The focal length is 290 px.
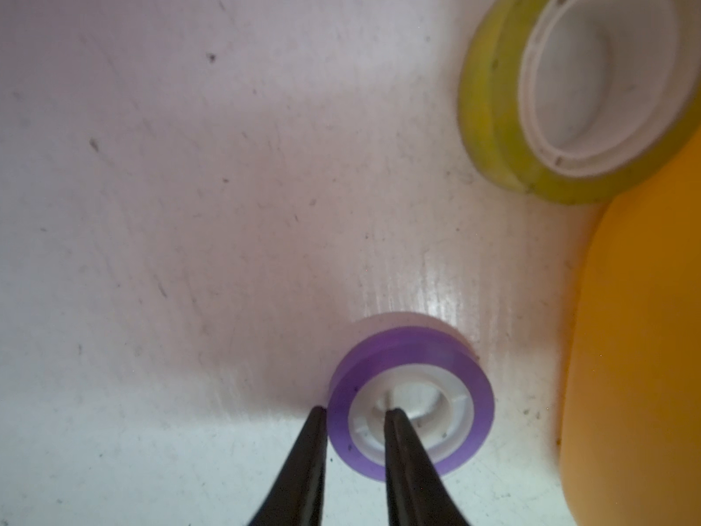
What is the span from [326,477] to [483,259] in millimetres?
93

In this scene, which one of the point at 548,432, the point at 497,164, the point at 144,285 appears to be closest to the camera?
the point at 497,164

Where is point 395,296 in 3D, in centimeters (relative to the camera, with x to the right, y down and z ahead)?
(1.3, 0.9, 8.7)

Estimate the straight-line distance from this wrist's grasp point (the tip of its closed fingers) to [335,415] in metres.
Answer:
0.008

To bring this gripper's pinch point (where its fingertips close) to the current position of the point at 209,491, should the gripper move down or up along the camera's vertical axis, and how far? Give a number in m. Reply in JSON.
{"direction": "down", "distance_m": 0.031}

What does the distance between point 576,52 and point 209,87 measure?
0.280ft

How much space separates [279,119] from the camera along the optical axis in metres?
0.07

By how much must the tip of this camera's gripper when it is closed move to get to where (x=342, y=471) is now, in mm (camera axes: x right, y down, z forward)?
(-4, 23, 14)

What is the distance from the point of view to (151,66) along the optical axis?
6.7cm

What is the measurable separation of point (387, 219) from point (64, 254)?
8.9cm

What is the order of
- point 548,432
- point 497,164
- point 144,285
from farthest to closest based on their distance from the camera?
point 548,432 → point 144,285 → point 497,164

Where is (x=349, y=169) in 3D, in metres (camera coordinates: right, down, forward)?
(0.000, -0.022, 0.075)

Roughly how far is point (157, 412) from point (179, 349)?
1.02 inches

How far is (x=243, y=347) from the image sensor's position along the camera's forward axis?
0.302 feet

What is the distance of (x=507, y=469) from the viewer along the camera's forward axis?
0.11 meters

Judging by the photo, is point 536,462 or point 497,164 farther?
point 536,462

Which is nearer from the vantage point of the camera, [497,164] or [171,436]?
[497,164]

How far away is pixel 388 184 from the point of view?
0.08m

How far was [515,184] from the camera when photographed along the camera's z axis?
0.06m

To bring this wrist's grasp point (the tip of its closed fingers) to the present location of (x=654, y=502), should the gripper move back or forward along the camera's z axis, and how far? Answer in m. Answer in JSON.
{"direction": "back", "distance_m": 0.036}

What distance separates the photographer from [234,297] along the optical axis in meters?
0.09

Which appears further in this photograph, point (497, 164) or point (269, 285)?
point (269, 285)

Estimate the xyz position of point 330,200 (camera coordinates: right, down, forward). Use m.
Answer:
(-0.005, -0.015, 0.078)

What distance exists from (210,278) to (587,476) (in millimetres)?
121

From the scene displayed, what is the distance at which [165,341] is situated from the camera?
0.298 feet

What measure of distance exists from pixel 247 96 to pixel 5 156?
0.06m

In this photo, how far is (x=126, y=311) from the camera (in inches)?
3.43
